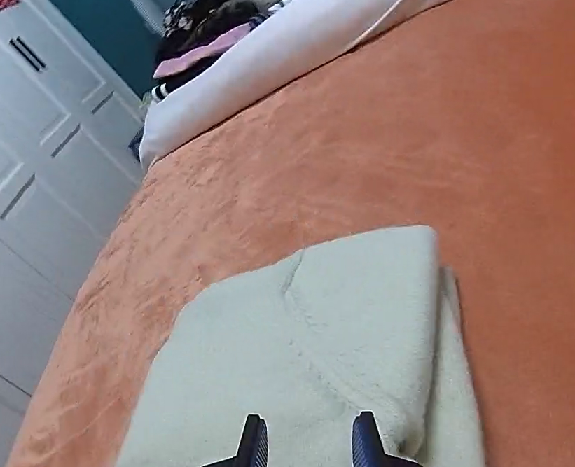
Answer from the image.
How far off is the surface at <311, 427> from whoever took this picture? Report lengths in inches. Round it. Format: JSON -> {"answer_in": 8}
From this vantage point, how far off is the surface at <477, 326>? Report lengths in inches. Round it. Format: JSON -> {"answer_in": 10}
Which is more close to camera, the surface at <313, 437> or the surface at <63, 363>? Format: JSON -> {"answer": "surface at <313, 437>"}
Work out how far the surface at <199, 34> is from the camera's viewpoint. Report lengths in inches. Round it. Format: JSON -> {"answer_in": 48}
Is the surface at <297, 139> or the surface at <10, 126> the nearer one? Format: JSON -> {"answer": "surface at <297, 139>"}
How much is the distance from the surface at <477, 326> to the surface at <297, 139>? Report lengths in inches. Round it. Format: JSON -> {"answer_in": 18}
